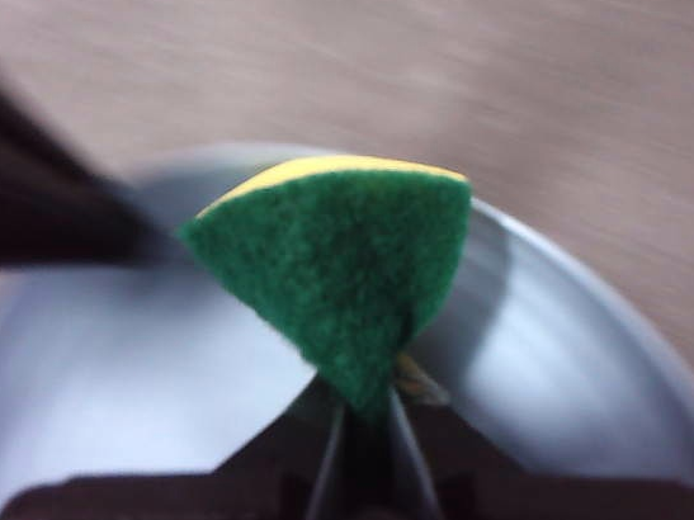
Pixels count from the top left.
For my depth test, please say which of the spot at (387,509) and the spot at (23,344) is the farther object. spot at (23,344)
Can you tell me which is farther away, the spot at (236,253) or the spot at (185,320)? spot at (185,320)
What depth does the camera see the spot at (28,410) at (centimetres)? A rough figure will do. 23
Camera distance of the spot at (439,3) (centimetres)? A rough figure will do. 45
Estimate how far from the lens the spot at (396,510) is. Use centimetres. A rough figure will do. 10
